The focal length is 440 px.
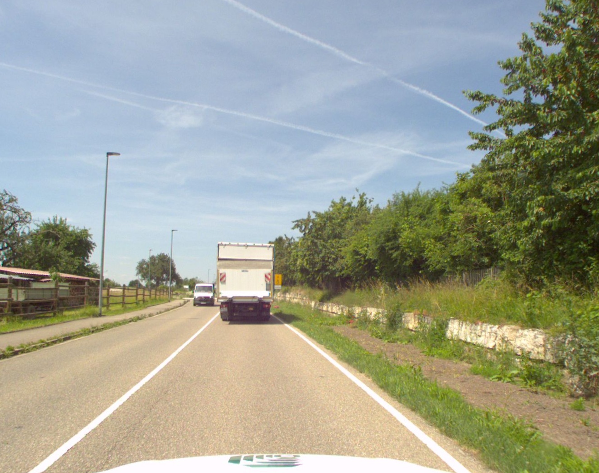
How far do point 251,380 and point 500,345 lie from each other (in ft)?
16.5

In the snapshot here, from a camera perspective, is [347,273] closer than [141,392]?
No

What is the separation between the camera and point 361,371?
809cm

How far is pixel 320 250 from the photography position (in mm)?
28349

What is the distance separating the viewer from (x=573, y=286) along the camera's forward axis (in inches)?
387

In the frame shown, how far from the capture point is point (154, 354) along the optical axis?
9.96 metres

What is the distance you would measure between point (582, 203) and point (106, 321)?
17.3m

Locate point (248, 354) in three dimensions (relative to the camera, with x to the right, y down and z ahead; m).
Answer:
(-1.27, 2.80, 10.30)

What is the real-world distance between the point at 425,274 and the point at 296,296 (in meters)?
25.1

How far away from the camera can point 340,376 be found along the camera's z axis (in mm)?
7621

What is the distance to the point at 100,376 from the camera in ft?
24.0

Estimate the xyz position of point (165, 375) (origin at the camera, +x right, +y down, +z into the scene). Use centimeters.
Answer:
(-246, 248, 756)

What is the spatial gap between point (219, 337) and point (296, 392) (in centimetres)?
805

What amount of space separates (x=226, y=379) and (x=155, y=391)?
51.8 inches

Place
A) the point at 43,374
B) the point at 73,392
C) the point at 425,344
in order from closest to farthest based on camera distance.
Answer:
1. the point at 73,392
2. the point at 43,374
3. the point at 425,344

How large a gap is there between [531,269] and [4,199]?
39.0m

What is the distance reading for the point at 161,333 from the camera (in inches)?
586

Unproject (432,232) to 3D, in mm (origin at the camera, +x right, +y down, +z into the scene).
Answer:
(4910, -66, 17370)

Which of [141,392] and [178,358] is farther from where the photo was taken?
[178,358]

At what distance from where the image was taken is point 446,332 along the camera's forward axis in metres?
11.0

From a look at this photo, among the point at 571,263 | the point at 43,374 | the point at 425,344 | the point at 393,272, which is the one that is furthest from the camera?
the point at 393,272

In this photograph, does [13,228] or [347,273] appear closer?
[347,273]

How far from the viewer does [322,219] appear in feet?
108
